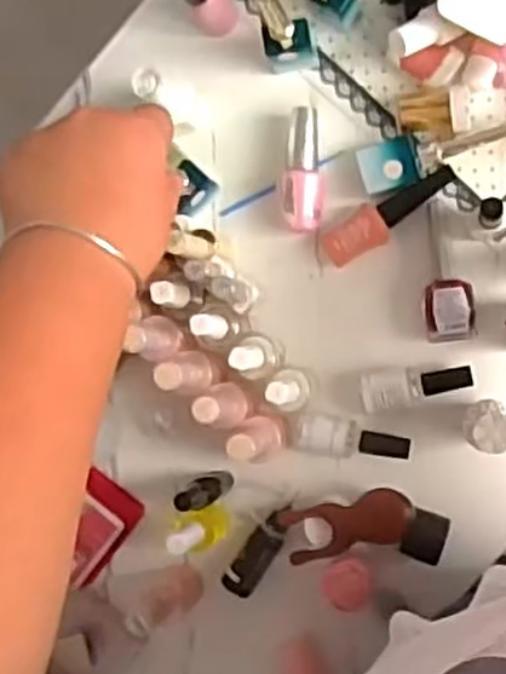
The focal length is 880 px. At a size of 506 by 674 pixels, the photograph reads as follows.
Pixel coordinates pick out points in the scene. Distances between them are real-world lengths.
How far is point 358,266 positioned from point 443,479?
0.159 metres

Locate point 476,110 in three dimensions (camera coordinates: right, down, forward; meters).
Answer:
(0.154, -0.156, 0.596)

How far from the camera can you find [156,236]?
1.568 ft

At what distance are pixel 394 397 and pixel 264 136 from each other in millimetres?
208

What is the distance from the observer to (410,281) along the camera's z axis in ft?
1.991

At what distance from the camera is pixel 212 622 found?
2.085ft

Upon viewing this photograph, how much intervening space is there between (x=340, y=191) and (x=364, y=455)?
18.1 cm

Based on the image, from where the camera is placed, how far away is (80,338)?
40.9 centimetres

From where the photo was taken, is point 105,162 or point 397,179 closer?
point 105,162

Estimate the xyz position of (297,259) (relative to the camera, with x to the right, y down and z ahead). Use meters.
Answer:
(0.033, -0.054, 0.620)

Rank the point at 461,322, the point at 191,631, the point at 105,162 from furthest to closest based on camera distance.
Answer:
the point at 191,631
the point at 461,322
the point at 105,162

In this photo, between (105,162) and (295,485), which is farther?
(295,485)

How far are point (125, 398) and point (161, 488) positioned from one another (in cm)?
7.1

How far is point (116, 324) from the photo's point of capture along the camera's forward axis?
0.442 meters

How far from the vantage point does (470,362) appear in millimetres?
592

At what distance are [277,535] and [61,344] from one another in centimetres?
26.5

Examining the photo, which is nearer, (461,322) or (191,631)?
(461,322)

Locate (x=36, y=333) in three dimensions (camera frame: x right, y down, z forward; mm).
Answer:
(-90, -1, 401)

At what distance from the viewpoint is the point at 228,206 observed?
2.111 feet

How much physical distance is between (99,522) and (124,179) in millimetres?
269

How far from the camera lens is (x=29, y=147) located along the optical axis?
0.475 m

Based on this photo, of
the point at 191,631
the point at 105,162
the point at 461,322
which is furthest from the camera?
the point at 191,631

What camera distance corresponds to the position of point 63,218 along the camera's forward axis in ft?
1.487
